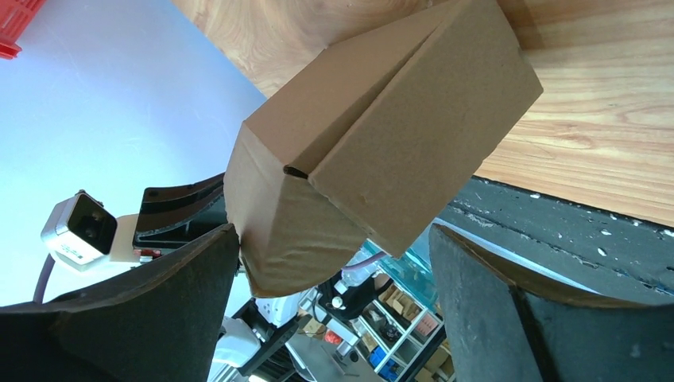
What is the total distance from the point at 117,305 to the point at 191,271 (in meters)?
0.03

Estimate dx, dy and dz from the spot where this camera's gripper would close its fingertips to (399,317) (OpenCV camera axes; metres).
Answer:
(0.800, 1.523, 3.950)

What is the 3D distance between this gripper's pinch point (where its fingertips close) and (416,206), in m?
0.04

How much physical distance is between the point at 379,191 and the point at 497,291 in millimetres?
53

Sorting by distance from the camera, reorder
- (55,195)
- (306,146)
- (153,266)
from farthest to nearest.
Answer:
1. (55,195)
2. (306,146)
3. (153,266)

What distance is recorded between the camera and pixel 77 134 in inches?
24.61

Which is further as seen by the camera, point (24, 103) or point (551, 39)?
point (24, 103)

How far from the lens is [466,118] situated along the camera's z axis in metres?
0.13

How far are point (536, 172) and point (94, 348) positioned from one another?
22.8 centimetres

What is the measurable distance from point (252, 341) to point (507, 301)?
0.56 m

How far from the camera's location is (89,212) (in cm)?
27.0

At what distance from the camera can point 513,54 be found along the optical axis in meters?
0.13

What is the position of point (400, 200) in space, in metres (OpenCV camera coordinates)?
(0.025, 0.004, 0.130)

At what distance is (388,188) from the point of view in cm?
12.6

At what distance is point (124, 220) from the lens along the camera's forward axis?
0.975ft

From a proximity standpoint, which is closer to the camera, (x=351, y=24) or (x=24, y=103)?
(x=351, y=24)

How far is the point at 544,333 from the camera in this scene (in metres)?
0.07

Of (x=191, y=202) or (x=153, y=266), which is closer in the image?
(x=153, y=266)

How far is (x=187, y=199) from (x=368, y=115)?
0.23m

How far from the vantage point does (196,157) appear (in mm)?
713

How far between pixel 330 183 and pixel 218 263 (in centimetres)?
5.0

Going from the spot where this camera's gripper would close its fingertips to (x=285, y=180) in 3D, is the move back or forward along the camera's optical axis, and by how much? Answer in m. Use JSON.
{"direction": "back", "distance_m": 0.033}

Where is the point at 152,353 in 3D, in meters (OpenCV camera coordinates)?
(-0.042, 0.038, 0.079)

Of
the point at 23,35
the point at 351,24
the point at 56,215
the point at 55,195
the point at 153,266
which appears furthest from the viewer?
the point at 55,195

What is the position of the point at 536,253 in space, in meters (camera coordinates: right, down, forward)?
(0.179, 0.057, 0.299)

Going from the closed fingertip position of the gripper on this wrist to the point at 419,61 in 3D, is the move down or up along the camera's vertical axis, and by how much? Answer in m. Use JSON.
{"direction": "up", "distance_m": 0.061}

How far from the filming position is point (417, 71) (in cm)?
11.6
